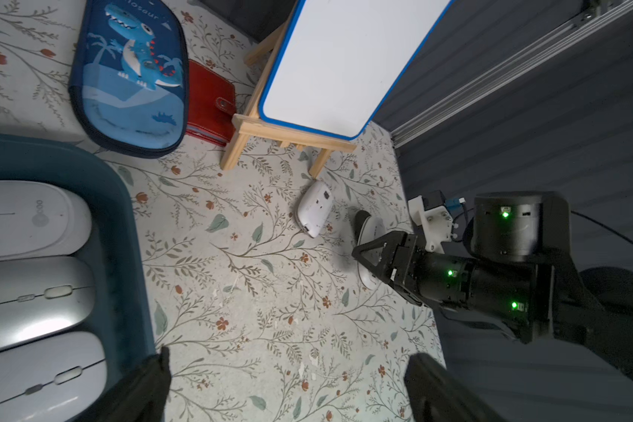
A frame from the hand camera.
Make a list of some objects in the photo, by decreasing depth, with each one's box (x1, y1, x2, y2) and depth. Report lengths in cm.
red leather wallet: [186, 60, 237, 147]; 34.4 cm
small whiteboard: [259, 0, 451, 140]; 29.8 cm
wooden easel: [220, 19, 356, 178]; 28.3 cm
blue dinosaur pencil case: [69, 0, 188, 158]; 26.5 cm

